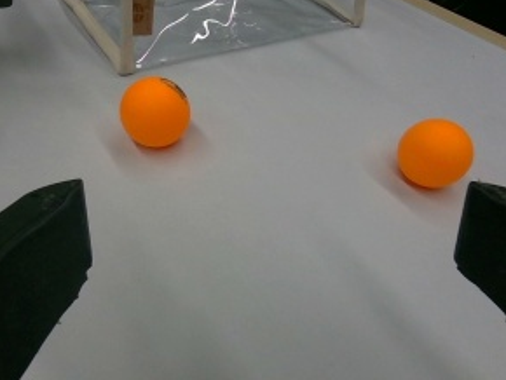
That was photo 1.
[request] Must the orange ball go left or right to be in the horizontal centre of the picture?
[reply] right
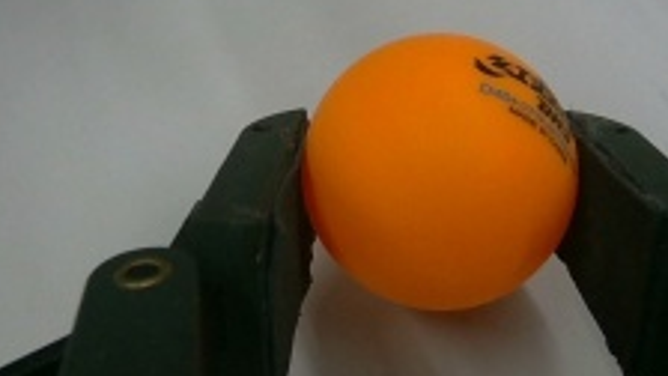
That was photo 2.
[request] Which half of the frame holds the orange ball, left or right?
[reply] right
